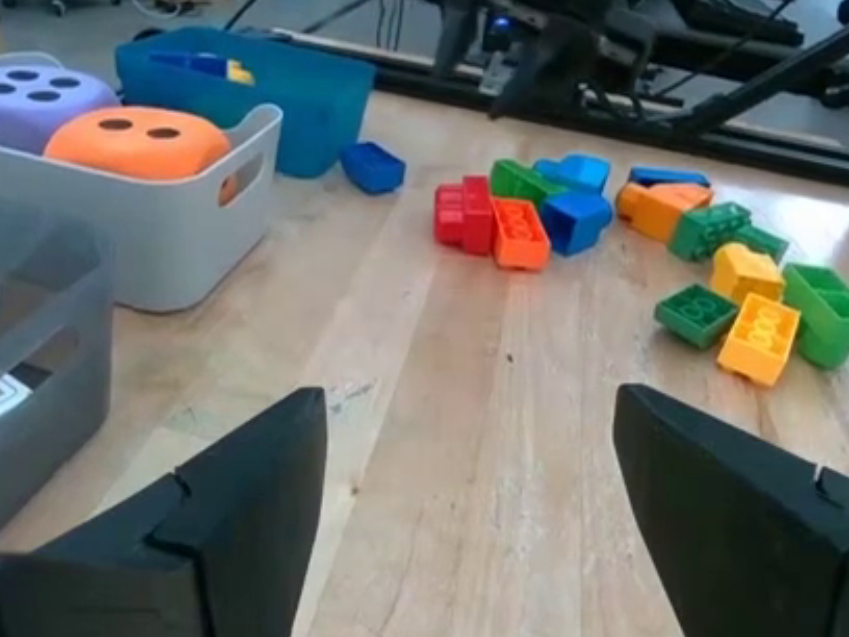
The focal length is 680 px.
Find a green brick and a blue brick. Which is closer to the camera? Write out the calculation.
Green brick: at (693, 313), depth ≈ 41.0 cm
Blue brick: at (577, 211), depth ≈ 47.8 cm
Depths: 41.0 < 47.8
Closer: green brick
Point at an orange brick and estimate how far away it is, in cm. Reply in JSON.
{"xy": [758, 346], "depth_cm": 38.3}
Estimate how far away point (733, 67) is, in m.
0.909
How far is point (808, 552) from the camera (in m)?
0.061
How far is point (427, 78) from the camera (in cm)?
73.3
